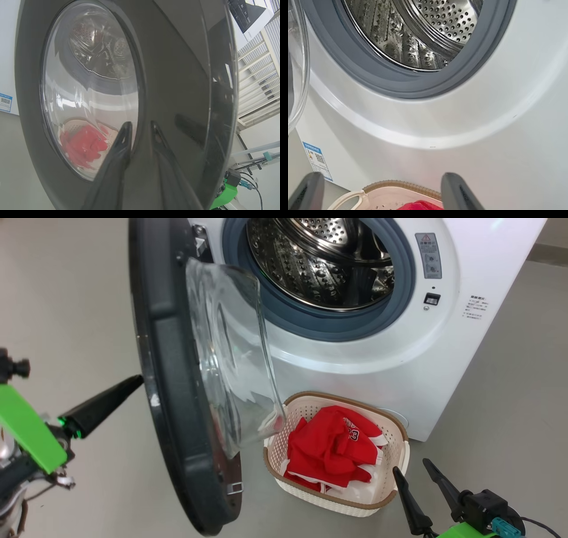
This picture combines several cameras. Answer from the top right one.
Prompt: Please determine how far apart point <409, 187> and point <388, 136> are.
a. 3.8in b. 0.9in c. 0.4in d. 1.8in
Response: a.

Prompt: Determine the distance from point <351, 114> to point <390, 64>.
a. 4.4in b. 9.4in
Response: a.

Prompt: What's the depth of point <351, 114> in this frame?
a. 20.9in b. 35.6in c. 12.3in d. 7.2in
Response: a.

